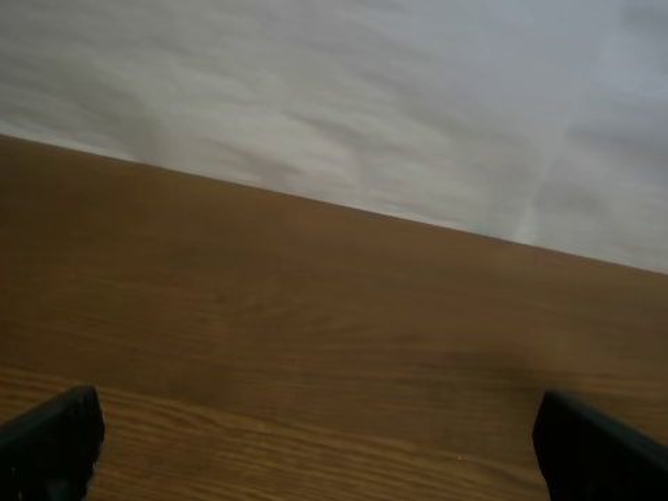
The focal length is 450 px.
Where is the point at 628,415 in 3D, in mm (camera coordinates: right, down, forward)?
(245, 138, 384)

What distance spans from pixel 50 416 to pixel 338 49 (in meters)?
0.546

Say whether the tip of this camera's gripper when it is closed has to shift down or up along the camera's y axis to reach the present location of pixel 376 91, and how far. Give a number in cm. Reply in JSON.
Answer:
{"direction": "up", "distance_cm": 23.6}

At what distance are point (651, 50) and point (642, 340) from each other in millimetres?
334

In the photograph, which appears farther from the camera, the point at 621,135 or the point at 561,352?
the point at 621,135

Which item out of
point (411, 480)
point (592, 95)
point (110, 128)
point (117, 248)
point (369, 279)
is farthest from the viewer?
point (110, 128)

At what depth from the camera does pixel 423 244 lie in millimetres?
588

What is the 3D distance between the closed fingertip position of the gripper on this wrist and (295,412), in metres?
0.233

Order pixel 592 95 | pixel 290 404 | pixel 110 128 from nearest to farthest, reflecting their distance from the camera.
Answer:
pixel 290 404, pixel 592 95, pixel 110 128

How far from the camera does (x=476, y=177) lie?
61.7 cm

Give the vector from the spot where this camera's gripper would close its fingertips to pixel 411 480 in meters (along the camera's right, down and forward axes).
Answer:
(0.053, 0.111, 0.193)

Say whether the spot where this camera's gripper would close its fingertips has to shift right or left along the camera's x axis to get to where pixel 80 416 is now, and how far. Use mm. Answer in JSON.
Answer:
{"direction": "left", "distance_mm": 47}

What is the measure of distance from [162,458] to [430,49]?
0.511 meters

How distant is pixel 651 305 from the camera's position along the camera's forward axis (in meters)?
0.571

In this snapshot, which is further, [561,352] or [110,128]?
[110,128]

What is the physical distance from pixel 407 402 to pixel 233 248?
0.243m

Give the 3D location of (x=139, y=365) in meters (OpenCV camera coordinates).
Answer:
(-0.141, 0.083, 0.320)

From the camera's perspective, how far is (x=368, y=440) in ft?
1.011

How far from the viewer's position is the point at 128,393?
298 millimetres

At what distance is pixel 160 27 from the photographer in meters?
0.537

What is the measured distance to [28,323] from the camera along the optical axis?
1.080ft

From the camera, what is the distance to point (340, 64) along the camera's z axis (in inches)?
21.92

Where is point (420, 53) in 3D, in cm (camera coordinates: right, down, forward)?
(10.4, -23.8, 54.8)

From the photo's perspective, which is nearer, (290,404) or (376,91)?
(290,404)

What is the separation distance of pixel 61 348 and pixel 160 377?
0.253 feet

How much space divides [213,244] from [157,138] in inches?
8.75

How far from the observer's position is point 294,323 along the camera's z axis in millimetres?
398
